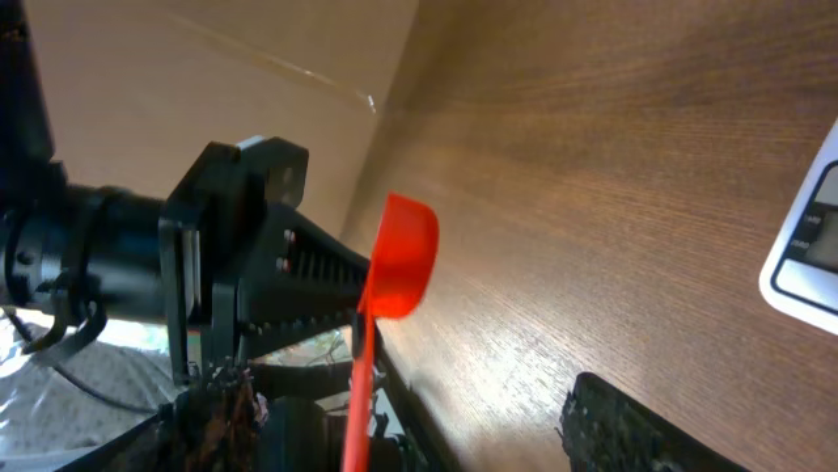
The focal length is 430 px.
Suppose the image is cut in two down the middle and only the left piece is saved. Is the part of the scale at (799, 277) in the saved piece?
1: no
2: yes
1
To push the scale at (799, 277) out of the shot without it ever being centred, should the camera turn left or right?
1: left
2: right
1
